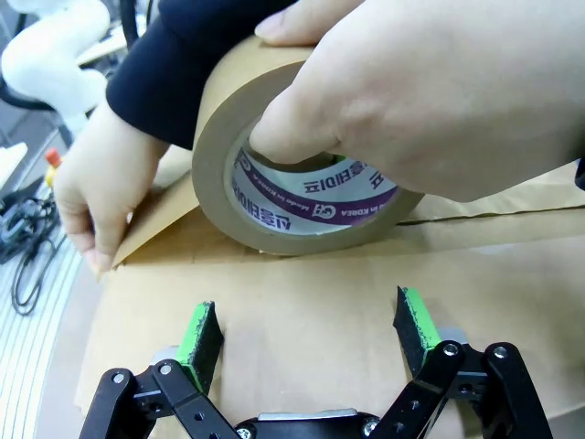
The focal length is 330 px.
Camera distance of point (34, 376)?

About 15.0 inches from the camera.

camera to point (9, 208) distance pls

Roughly 26.1 inches.

Would you say point (75, 383) or point (54, 74) is farther from the camera?

It would be point (54, 74).

Distance from camera to point (55, 81) minus distance to point (38, 42): what is it?

About 2.5 inches.

Distance, point (54, 74) to point (75, 383)?

About 17.8 inches, straight-line.

I'd like the distance from the camera to point (58, 45).

It's 14.7 inches away.

If you measured straight from point (58, 45) to point (34, 376) with a ruler, what would you get?

Straight line: 21.1 inches.

